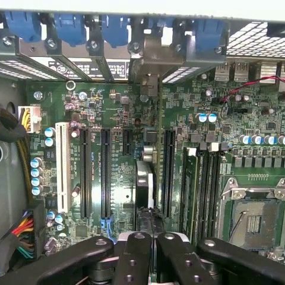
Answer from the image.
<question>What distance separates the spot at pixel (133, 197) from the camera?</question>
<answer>23.8 centimeters</answer>
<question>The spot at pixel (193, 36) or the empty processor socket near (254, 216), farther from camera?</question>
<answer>the empty processor socket near (254, 216)</answer>
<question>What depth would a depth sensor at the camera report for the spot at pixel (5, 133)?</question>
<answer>16.3 centimeters</answer>
